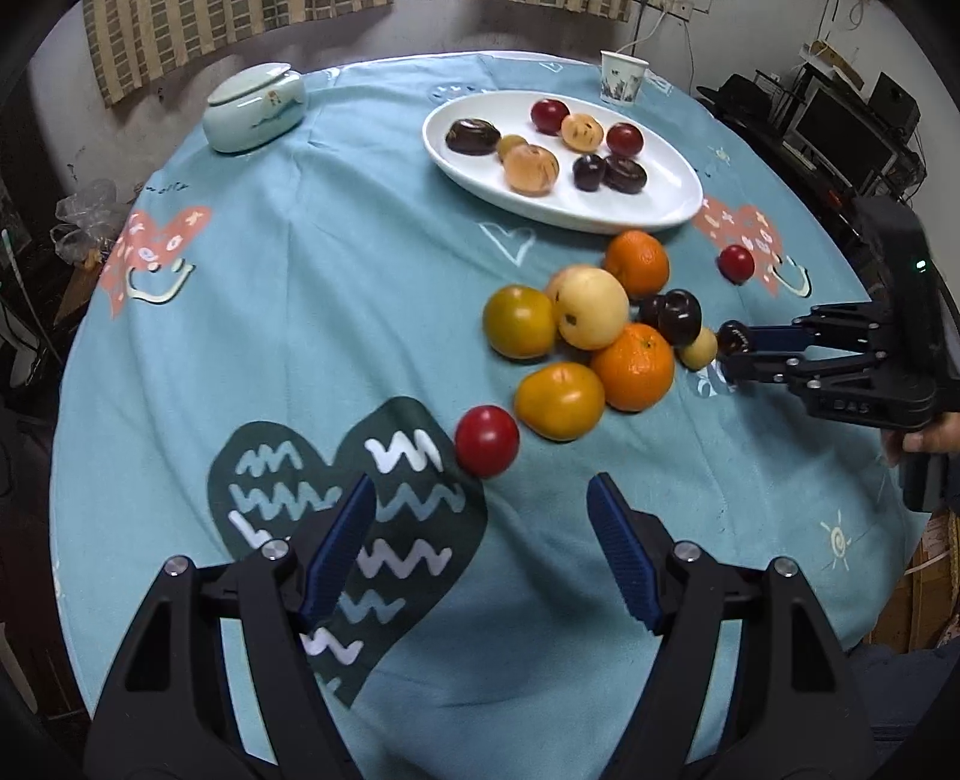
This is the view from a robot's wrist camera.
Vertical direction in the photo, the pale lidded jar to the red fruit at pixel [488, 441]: down.
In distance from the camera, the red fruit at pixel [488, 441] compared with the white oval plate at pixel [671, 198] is closer.
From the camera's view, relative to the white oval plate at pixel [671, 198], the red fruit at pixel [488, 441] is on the left.
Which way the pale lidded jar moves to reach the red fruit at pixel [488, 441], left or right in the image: right.
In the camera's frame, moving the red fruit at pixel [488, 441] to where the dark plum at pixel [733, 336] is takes 16 centimeters right, 5 centimeters up and 4 centimeters forward.
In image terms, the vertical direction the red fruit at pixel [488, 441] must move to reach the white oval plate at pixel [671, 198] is up.
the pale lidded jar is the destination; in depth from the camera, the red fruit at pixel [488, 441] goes farther
